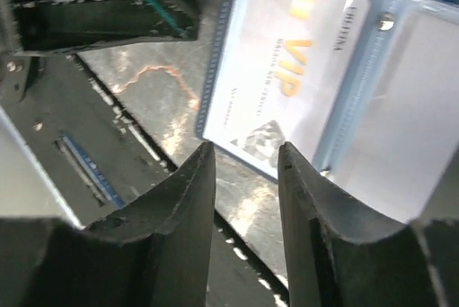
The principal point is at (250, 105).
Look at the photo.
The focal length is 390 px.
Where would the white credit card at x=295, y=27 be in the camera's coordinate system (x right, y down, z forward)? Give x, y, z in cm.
(2.0, -3.5, 17.2)
